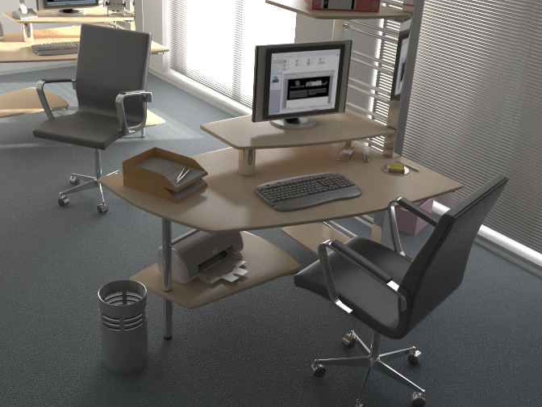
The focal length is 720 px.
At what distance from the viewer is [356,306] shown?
2862 millimetres

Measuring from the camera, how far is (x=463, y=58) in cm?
435

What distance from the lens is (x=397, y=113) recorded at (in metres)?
3.62

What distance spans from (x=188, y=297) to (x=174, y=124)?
302cm

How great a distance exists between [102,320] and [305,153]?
1.33m

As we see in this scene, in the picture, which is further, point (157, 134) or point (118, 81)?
point (157, 134)

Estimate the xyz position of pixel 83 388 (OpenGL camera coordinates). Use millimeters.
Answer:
(-814, -801, -3106)

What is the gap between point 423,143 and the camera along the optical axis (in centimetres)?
476

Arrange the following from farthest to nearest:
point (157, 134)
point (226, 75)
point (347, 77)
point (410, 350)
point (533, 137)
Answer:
point (226, 75) > point (157, 134) > point (533, 137) > point (347, 77) > point (410, 350)

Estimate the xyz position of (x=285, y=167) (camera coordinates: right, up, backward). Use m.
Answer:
(0.07, 0.18, -3.54)

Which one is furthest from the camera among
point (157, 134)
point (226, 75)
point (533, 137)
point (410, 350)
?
point (226, 75)

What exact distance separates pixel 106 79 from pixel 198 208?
1.88 m

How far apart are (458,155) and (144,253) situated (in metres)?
2.05

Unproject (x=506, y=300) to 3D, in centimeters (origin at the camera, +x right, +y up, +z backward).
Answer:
(129, -53, -391)

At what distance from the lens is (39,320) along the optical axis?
3516 millimetres

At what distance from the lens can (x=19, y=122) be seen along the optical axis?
19.4 feet

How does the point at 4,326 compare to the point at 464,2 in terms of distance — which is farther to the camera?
the point at 464,2

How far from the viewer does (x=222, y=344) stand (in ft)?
11.3

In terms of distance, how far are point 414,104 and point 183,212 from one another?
2258mm

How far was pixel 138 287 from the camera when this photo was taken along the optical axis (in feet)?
10.6

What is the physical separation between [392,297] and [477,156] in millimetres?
1800

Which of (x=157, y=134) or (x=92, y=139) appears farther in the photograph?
(x=157, y=134)

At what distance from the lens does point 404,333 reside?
9.00 ft
